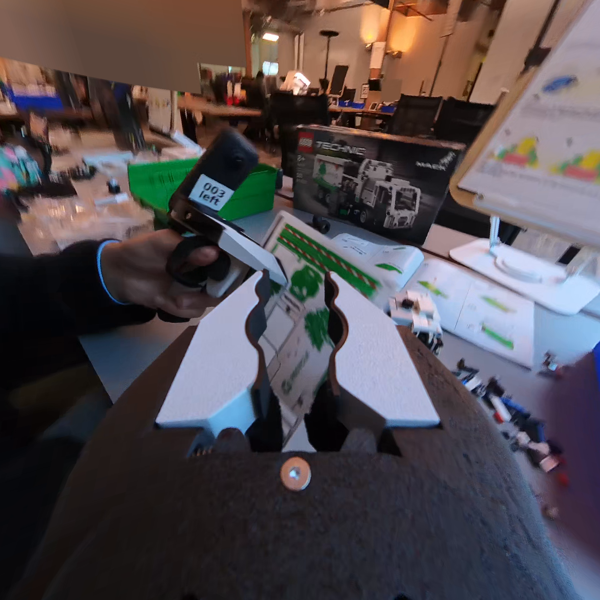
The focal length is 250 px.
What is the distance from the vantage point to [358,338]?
0.088 m

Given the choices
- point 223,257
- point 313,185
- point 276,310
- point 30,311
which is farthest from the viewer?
point 313,185

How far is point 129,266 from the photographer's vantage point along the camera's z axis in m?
0.254

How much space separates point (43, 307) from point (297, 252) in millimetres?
299

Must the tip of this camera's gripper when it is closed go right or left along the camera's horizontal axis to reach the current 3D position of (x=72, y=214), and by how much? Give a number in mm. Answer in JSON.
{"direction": "left", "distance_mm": 448}

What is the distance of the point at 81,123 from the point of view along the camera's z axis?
2095 mm

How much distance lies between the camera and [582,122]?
37.0 centimetres

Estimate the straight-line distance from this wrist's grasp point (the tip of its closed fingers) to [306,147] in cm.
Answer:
56.4

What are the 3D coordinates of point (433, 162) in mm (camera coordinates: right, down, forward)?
(256, -264, 483)

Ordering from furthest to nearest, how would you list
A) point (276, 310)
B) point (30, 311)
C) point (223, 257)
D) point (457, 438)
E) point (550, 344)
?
point (550, 344), point (30, 311), point (223, 257), point (276, 310), point (457, 438)

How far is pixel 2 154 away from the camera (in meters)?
0.654

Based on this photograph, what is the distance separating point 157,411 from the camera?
0.214ft

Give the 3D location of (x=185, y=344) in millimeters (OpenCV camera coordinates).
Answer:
(-39, 15, 86)

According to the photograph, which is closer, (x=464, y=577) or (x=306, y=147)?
(x=464, y=577)

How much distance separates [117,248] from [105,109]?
150.0cm

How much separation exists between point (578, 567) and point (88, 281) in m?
0.495

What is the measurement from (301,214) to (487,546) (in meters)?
0.690

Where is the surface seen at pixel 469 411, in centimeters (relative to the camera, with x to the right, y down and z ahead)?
(4.4, 2.9, 6.5)

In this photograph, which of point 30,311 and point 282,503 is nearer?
point 282,503

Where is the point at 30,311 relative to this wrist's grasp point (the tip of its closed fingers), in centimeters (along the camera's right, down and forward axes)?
(-29.5, 2.8, 12.5)

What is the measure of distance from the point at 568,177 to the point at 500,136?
0.129 meters

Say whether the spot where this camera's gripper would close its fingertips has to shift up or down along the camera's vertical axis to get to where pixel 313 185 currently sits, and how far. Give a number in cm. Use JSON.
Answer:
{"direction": "up", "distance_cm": 27.6}

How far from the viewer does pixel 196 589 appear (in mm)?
37

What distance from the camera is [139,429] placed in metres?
0.061

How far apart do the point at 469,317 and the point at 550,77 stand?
401 mm

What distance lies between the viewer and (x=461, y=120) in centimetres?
107.6
